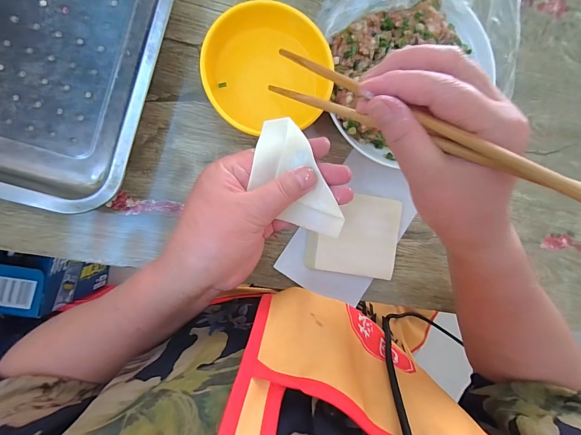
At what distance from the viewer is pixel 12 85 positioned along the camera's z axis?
0.953ft

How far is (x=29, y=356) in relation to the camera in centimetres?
26.1

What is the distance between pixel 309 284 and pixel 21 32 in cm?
35.5

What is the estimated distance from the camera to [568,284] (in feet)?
1.277

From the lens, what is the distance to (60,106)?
0.970 ft

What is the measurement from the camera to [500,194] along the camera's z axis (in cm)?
18.9

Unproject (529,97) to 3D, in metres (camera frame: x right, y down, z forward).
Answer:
(0.276, -0.139, 0.371)

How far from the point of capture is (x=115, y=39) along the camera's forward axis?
30.7cm

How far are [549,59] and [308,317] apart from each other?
403mm

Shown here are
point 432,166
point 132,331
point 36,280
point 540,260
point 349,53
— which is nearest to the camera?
point 432,166

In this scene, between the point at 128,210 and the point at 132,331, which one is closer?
the point at 132,331

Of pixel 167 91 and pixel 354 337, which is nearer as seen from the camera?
pixel 354 337

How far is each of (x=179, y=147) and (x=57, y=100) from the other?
11.4 centimetres

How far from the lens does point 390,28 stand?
0.300 meters

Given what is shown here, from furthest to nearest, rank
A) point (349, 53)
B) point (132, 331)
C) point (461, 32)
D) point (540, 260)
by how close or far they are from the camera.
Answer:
point (540, 260)
point (461, 32)
point (349, 53)
point (132, 331)

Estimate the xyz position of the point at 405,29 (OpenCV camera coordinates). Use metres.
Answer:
(0.107, -0.174, 0.299)

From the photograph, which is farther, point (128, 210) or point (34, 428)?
point (128, 210)

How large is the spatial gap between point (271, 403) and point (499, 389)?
222 millimetres

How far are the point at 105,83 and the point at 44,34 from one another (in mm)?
65

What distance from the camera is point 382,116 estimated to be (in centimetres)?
19.4

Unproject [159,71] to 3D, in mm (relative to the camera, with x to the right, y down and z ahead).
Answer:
(-126, -140, 309)

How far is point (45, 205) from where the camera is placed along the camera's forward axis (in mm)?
262

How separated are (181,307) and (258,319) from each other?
5.7 centimetres
